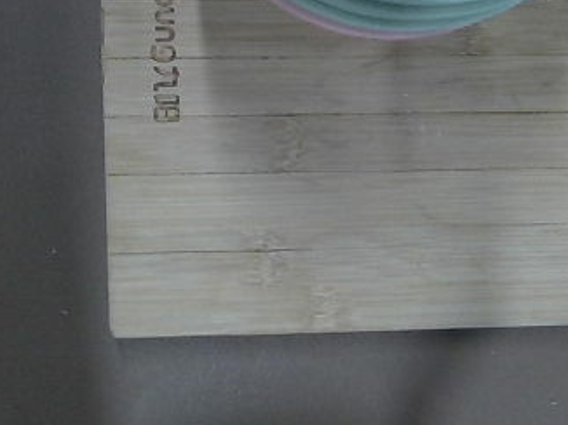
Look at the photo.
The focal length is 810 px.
the surface at (326, 227) depth (from camera): 32 centimetres
3D dist the surface at (527, 269) to the surface at (68, 291): 18 centimetres
the surface at (65, 183) distance to camera: 32 centimetres
depth at the surface at (68, 291): 33 centimetres
the surface at (28, 338) depth: 33 centimetres
d(the surface at (28, 338), the surface at (65, 183)): 7 centimetres
